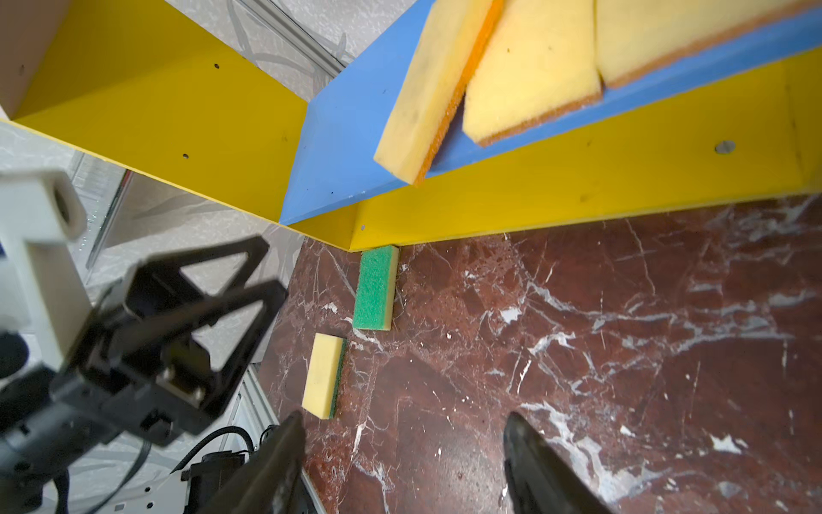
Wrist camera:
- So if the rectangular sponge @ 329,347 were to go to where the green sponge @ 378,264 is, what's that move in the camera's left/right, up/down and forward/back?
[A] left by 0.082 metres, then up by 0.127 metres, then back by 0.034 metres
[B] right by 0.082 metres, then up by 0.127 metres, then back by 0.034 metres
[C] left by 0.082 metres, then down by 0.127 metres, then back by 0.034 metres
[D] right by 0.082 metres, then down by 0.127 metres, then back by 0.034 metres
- B
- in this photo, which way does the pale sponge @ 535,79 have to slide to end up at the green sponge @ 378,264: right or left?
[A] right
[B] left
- B
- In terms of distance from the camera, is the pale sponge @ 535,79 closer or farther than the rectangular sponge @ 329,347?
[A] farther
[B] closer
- B
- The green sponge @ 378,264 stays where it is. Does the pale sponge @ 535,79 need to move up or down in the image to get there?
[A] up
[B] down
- B
